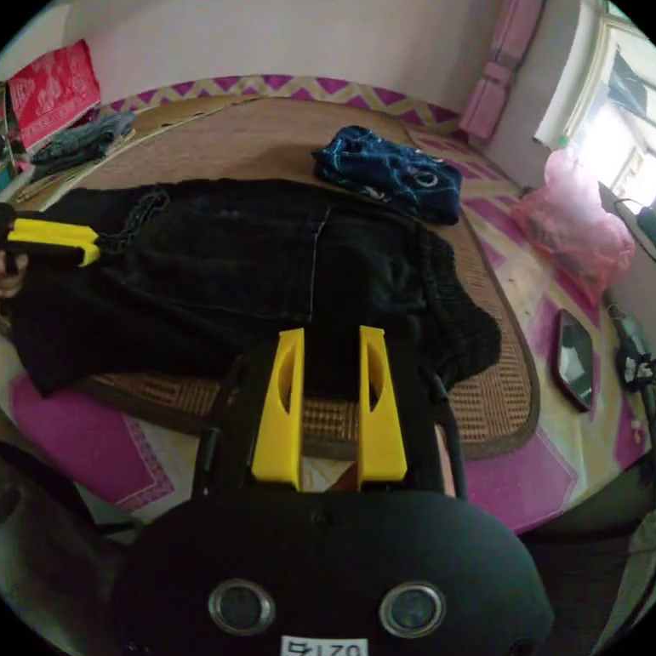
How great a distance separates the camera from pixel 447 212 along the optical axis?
0.35 metres

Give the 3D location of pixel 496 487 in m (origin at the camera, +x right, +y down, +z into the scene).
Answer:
(0.148, 0.141, 0.153)

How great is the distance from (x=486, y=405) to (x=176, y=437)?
273 millimetres

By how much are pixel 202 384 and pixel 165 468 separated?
0.08 metres

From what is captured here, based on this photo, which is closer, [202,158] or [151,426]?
[151,426]

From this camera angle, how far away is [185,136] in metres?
0.56

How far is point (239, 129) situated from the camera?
605mm

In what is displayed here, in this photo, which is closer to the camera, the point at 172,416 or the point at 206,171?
the point at 172,416

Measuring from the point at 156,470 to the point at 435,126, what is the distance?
85.17 inches

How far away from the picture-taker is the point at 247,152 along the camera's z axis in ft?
1.54

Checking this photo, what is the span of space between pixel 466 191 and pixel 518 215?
15.8cm

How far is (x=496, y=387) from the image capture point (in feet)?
0.66

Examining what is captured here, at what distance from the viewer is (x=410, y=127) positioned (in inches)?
42.39

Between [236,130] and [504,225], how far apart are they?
83.8 centimetres

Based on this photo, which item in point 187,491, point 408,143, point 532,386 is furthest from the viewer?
point 408,143

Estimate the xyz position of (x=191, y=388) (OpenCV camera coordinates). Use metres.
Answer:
(-0.114, 0.050, 0.180)

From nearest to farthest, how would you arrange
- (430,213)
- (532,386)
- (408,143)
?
(532,386) → (430,213) → (408,143)

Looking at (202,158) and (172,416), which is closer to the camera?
(172,416)

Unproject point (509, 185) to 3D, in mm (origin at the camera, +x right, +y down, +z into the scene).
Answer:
(798, -633, 778)

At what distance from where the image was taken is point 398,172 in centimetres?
37.9

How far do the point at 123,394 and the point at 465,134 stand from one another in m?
2.17

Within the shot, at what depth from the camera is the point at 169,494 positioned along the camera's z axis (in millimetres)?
139

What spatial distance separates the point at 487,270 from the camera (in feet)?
1.05
